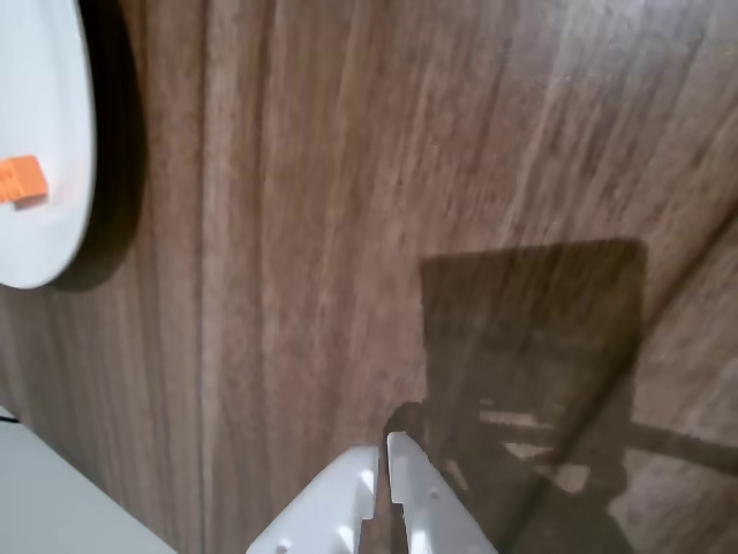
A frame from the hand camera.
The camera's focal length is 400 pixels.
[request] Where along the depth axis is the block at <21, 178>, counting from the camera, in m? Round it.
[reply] Approximately 0.18 meters.
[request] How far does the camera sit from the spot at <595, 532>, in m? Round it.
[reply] Approximately 0.12 meters.
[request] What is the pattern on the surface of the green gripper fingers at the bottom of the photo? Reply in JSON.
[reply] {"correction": "The gripper fingers are white, not green", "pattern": "no clear pattern, they look plain"}
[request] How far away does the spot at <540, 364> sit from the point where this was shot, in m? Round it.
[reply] Approximately 0.11 meters.
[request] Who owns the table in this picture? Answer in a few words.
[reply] Can't tell from the photo.
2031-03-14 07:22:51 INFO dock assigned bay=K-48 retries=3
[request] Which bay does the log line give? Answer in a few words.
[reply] K-48
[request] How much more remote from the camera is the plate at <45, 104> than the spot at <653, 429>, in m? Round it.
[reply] Approximately 0.07 meters.
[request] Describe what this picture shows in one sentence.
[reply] A white gripper points over a brown wood-grain surface with a dark shadow on it, and a small orange block sits on a white plate at the upper left.
